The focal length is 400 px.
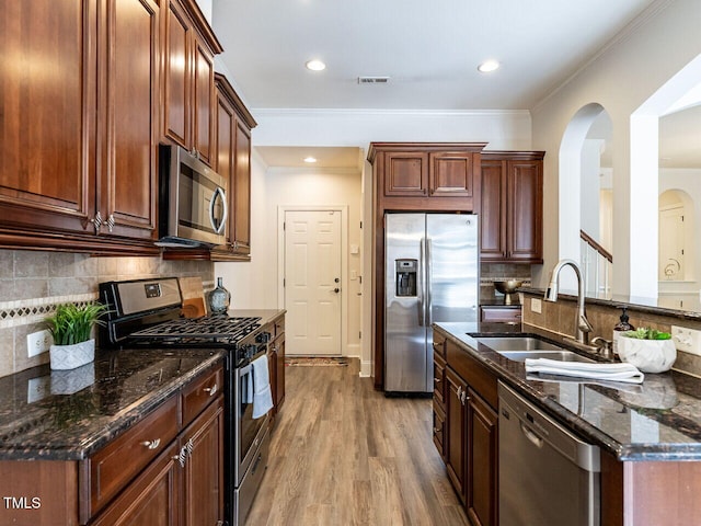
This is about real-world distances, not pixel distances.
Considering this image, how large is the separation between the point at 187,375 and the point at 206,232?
35.7 inches

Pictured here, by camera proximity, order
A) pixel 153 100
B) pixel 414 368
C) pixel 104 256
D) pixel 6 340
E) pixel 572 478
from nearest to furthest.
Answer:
pixel 572 478 < pixel 6 340 < pixel 153 100 < pixel 104 256 < pixel 414 368

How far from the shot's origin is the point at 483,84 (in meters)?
3.85

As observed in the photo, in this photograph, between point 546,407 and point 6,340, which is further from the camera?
point 6,340

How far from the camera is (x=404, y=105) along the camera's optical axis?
432 cm

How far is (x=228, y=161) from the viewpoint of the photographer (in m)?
2.78

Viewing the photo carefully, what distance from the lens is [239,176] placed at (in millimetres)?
3107

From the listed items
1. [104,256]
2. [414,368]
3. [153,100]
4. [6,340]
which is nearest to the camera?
[6,340]

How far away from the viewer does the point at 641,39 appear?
2.86m

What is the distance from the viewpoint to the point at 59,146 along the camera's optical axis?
1.10 meters

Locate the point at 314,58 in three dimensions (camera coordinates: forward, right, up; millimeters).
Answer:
(3352, -302, 1731)

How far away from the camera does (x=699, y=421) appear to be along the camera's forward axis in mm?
974

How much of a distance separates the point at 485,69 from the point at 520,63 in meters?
0.29

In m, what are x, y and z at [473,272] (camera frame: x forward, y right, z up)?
(3.80, 1.18, -0.09)

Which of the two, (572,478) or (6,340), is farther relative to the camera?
(6,340)

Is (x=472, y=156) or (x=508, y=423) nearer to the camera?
(x=508, y=423)

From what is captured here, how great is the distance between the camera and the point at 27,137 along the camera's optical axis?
39.2 inches

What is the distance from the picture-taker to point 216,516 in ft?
5.52

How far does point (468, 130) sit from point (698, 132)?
317 cm

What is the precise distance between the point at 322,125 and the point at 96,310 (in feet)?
11.3

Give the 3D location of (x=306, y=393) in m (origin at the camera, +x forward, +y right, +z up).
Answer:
(3.91, -0.44, -1.29)

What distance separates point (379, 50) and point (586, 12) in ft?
4.86

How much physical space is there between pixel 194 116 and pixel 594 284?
15.3 feet
